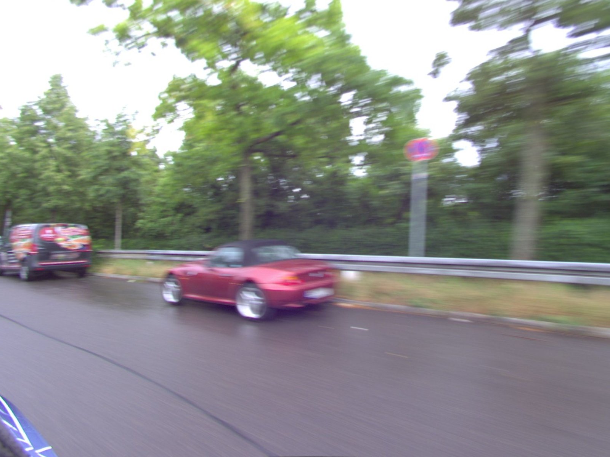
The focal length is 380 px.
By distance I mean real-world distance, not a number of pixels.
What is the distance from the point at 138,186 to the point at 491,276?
43.9ft

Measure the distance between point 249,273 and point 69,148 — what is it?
15908 mm

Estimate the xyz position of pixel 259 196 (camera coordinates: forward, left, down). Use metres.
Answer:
(16.33, 1.95, -1.33)

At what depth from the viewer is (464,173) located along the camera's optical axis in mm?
10616

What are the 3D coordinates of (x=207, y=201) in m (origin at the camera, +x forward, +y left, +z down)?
(18.30, 4.66, -1.25)

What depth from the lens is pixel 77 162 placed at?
62.4 feet

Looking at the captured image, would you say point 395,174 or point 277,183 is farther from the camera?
point 277,183

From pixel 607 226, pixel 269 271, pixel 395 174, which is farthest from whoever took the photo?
pixel 395 174

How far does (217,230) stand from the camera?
1916 centimetres

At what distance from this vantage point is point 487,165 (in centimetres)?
1100

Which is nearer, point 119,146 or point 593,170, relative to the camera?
point 593,170

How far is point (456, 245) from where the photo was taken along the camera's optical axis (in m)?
10.2

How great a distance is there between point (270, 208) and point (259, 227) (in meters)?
2.80

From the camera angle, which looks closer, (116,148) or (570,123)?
(570,123)

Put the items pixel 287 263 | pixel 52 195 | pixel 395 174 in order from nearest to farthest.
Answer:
1. pixel 287 263
2. pixel 395 174
3. pixel 52 195

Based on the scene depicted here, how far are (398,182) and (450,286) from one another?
608 cm

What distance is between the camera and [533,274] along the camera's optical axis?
18.9 ft

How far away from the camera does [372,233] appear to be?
39.1 ft

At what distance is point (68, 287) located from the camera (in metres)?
11.3

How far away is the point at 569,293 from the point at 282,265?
13.8 ft

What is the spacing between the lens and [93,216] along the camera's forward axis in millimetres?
25867

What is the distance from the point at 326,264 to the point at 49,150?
18.1 meters

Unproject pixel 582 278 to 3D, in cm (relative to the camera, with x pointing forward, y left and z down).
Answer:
(542, -403, 71)
